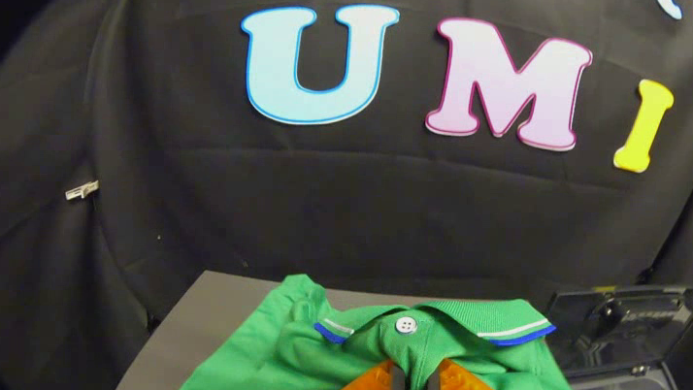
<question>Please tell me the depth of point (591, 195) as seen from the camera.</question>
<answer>614 millimeters from the camera.</answer>
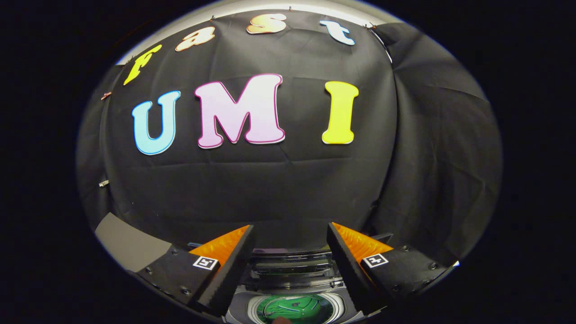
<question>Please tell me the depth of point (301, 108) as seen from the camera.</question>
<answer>501 millimeters from the camera.</answer>
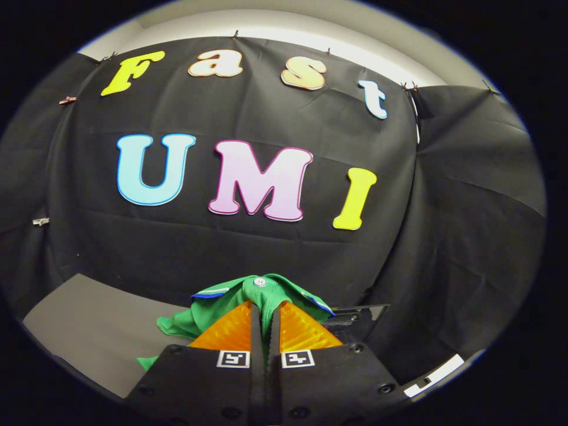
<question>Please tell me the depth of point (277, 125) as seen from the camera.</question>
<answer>628 millimeters from the camera.</answer>
